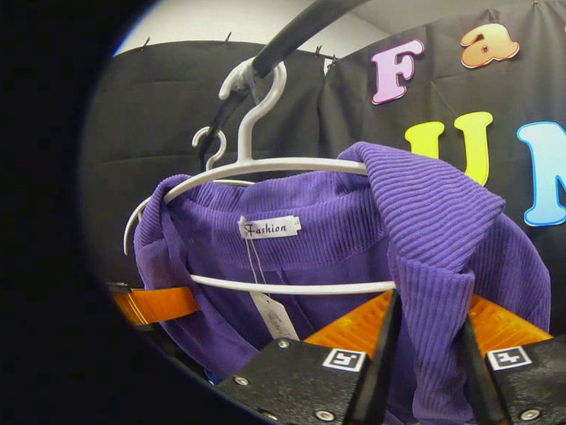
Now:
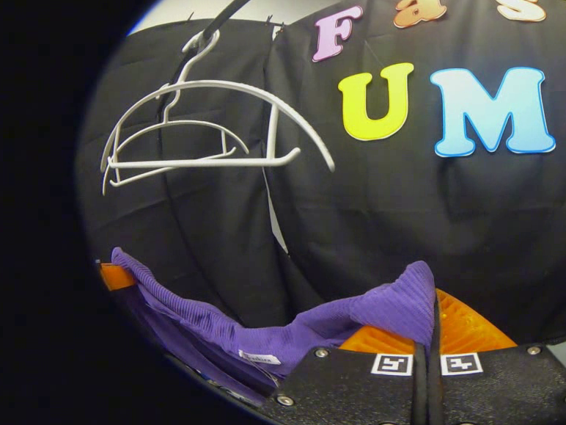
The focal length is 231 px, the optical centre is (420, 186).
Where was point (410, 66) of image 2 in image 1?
[489, 116]
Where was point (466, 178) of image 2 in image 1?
[556, 247]
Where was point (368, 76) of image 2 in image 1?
[440, 126]
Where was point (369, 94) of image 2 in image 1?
[443, 147]
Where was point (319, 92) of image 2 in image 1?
[382, 139]
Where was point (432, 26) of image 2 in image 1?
[506, 66]
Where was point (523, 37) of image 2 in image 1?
out of view
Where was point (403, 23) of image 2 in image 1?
[473, 62]
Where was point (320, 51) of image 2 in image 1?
[380, 92]
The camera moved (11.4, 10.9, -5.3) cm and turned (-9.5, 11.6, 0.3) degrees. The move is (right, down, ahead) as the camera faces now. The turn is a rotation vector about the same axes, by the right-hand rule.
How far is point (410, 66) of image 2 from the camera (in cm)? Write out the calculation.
In image 1: (489, 116)
Lens distortion: too large to triangulate
Depth by eye: about 68.3 cm
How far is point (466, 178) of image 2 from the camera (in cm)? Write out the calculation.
In image 1: (556, 247)
Lens distortion: too large to triangulate
Depth by eye: about 65.3 cm
